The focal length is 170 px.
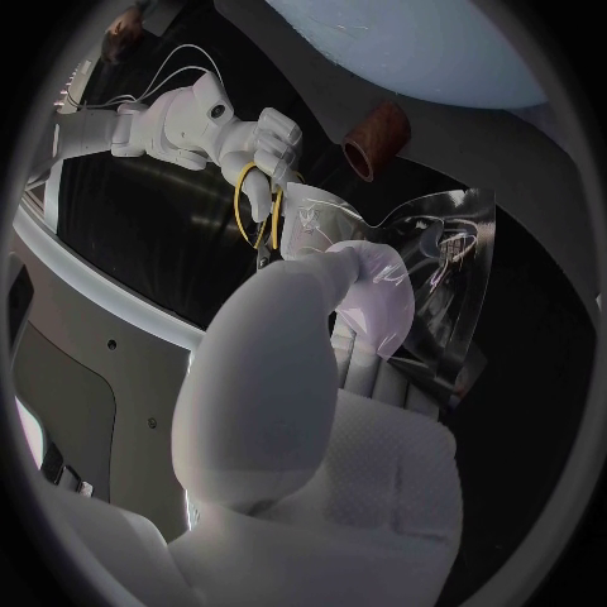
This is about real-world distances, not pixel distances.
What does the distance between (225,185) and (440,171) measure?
1.117m

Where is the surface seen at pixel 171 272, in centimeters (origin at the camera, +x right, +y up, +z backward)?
(-104.8, 19.8, -109.2)

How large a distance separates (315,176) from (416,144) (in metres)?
0.928

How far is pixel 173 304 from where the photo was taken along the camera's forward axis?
1.249 meters

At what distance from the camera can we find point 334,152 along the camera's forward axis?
0.920 m

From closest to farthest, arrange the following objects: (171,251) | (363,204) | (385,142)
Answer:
(385,142), (363,204), (171,251)

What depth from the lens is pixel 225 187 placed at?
0.938 meters

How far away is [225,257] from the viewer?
1220 millimetres

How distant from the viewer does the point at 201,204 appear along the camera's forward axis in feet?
3.066

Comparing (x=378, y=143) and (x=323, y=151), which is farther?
(x=323, y=151)

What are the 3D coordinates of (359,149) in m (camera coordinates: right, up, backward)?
(0.091, 0.206, -0.233)

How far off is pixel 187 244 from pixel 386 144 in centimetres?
128.7

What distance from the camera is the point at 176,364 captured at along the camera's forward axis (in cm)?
115.4

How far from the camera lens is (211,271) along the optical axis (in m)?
1.233

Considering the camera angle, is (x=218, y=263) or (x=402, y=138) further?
(x=218, y=263)

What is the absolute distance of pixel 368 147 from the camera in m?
0.226

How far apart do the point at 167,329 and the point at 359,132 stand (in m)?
1.651

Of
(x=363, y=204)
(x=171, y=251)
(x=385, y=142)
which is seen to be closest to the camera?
(x=385, y=142)

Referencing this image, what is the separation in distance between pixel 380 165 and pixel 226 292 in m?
1.392

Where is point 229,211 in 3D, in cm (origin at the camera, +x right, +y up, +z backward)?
(-51.6, 50.6, -104.0)

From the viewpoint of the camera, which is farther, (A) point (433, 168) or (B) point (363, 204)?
(B) point (363, 204)

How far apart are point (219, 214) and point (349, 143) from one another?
41.57 inches

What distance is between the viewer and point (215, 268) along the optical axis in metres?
1.235
